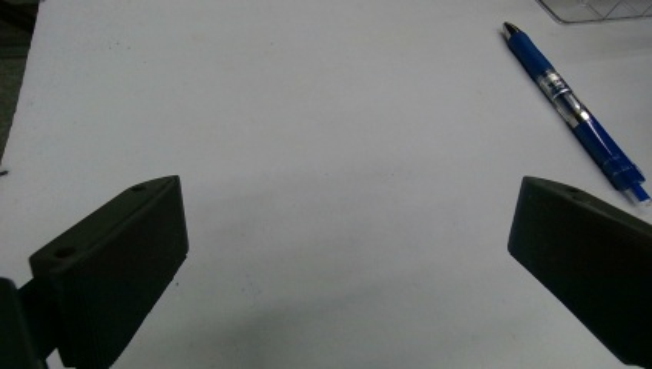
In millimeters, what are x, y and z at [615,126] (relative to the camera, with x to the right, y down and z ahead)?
(182, -36, 208)

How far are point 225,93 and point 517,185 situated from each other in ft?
0.541

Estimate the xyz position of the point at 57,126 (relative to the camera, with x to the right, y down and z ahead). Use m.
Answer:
(-0.128, -0.028, 0.158)

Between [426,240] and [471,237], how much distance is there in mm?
22

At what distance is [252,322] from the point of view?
0.126 metres

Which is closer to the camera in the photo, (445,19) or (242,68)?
(242,68)

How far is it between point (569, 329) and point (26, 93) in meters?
0.276

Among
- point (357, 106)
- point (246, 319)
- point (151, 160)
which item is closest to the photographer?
point (246, 319)

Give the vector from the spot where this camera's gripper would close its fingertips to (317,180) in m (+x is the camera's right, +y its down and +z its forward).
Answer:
(-0.014, -0.004, 0.050)

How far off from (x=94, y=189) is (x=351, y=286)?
0.389ft

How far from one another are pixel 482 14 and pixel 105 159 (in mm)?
273

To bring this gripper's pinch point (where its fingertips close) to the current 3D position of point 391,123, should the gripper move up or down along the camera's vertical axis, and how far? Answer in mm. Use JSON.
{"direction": "up", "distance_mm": 36}

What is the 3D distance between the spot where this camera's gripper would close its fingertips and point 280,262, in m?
0.050

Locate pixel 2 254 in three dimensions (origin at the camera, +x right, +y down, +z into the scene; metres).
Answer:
(-0.124, 0.027, 0.127)

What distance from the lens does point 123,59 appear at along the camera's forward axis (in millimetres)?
186

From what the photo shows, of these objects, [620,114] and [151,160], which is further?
[620,114]

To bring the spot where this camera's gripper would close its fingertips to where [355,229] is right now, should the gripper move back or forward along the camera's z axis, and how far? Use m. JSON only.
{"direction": "forward", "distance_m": 0.040}

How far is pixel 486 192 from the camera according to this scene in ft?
0.560

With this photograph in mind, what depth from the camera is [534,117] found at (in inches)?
8.04

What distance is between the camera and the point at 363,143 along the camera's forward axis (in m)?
0.177

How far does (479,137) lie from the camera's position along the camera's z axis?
19.0 cm

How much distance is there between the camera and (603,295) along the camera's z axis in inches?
2.69

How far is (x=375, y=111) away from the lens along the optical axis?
0.623 ft

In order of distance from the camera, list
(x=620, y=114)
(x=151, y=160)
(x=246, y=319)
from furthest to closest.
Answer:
1. (x=620, y=114)
2. (x=151, y=160)
3. (x=246, y=319)

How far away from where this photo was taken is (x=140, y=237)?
0.224ft

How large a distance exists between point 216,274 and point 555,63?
26.2 centimetres

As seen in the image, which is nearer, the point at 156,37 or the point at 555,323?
the point at 555,323
